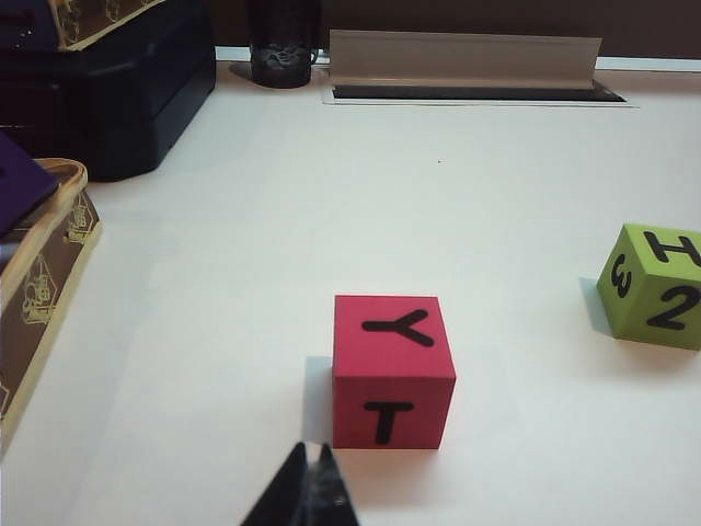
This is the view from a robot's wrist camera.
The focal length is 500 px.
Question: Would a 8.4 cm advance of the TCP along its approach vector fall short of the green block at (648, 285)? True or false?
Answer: True.

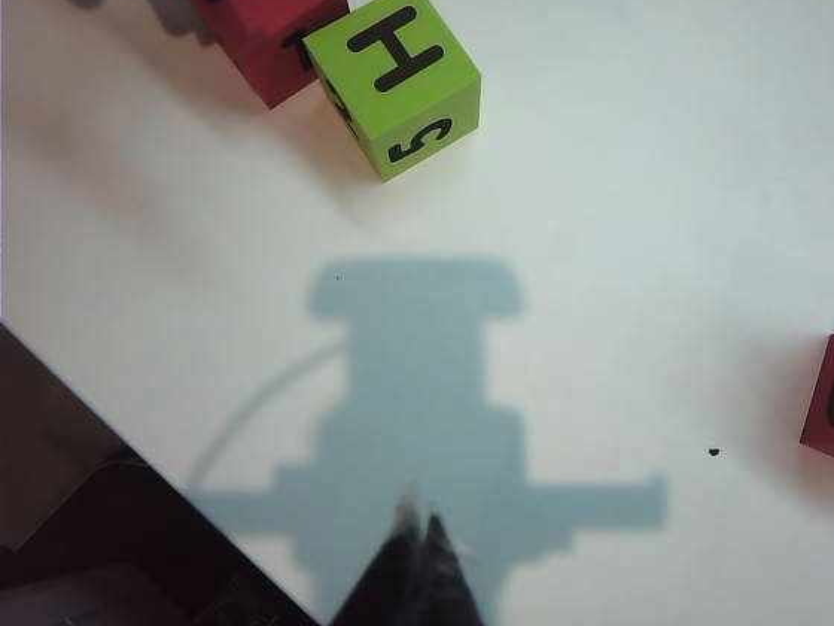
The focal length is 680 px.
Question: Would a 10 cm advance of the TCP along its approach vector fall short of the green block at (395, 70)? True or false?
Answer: True.

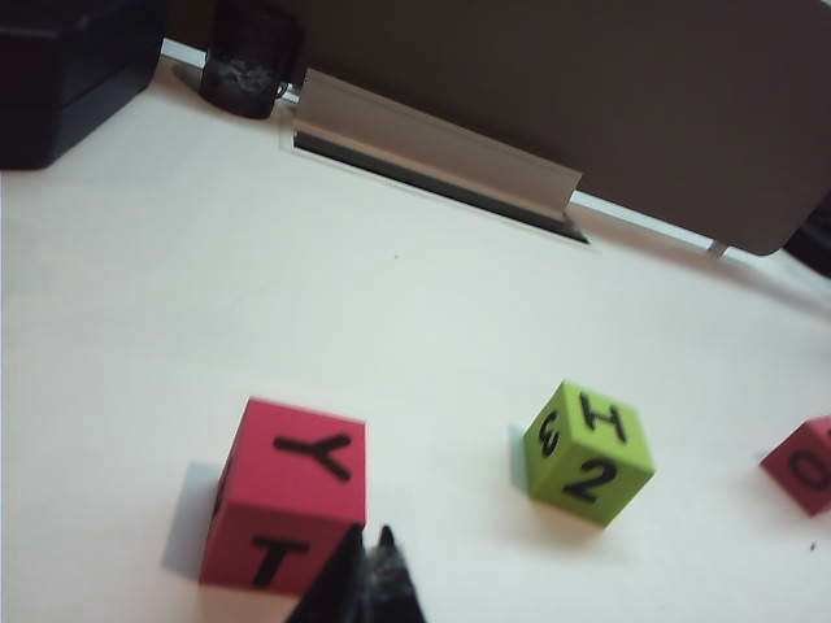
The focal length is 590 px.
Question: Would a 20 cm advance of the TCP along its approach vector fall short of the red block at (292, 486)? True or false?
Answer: False.

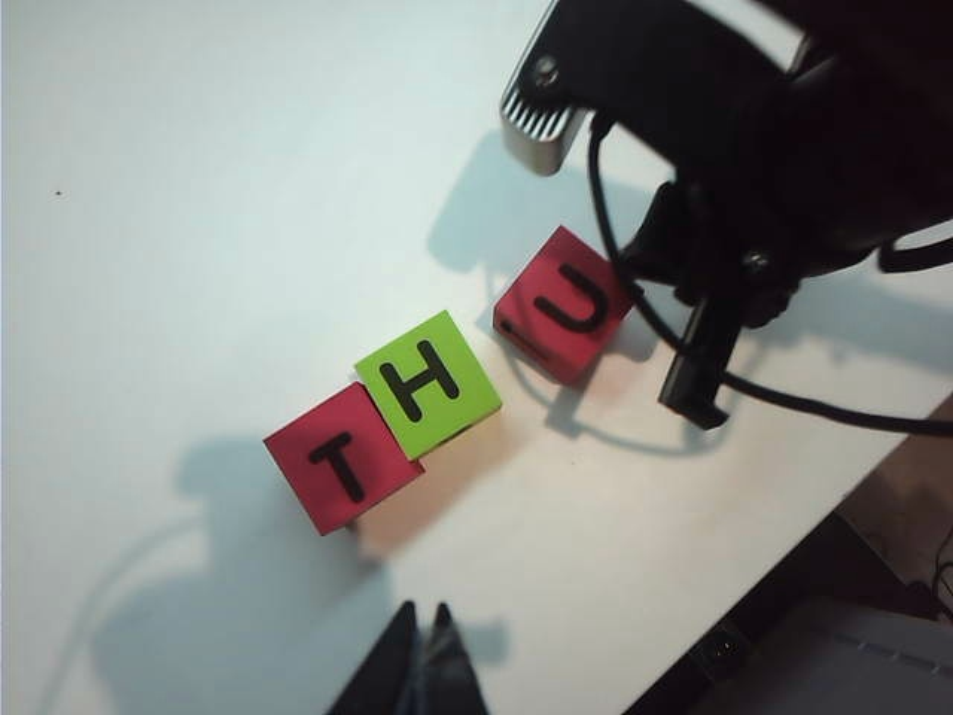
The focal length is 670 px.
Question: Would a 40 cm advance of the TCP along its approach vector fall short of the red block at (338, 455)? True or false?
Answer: False.

